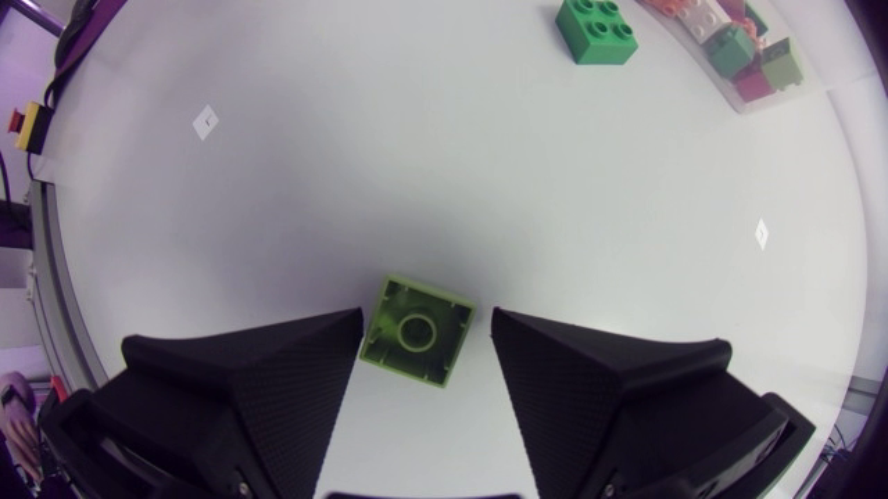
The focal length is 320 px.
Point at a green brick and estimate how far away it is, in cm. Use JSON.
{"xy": [421, 320], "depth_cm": 10.6}
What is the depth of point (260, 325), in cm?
12.6
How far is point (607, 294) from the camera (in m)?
0.12
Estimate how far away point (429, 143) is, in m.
0.13
